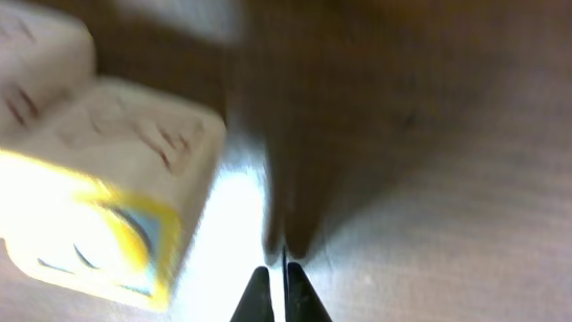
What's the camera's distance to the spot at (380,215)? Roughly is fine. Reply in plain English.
The depth is 9 centimeters.

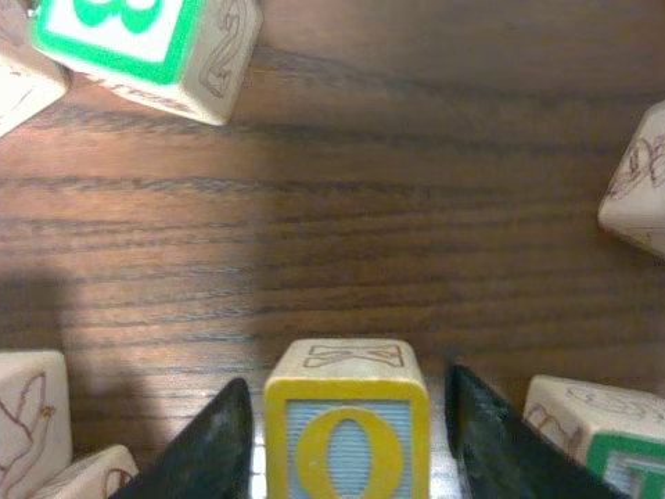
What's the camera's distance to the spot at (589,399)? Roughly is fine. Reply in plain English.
The depth is 9 centimeters.

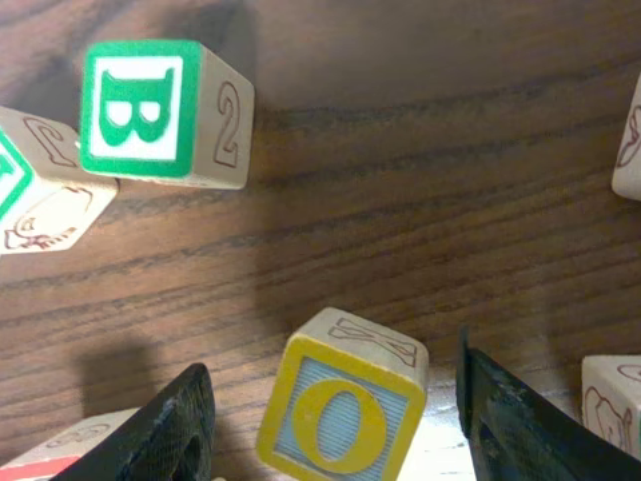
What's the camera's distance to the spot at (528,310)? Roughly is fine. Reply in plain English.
The depth is 11 centimeters.

